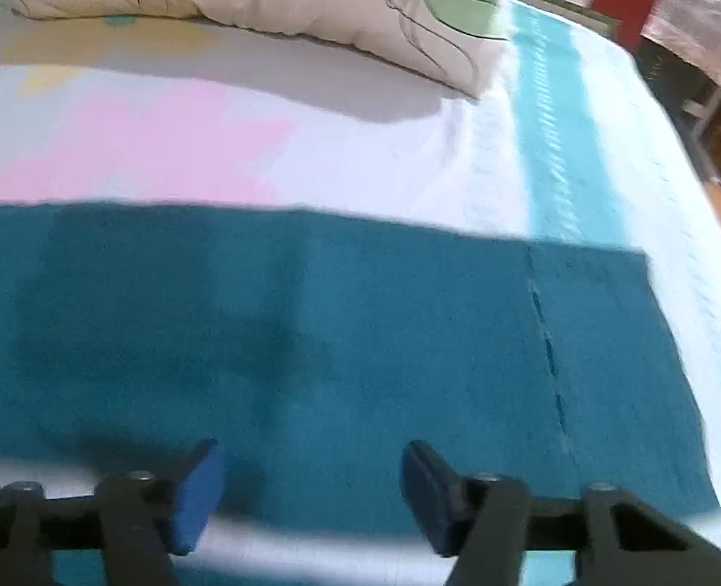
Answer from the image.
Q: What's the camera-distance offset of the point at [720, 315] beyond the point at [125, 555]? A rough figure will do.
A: The depth gap between the point at [125, 555] and the farther point at [720, 315] is 34 cm.
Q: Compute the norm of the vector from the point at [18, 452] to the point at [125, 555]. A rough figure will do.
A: The real-world distance between the point at [18, 452] and the point at [125, 555] is approximately 19 cm.
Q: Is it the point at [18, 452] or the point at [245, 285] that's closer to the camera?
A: In this photo, of the point at [18, 452] and the point at [245, 285], the one closer to the camera is the point at [18, 452].
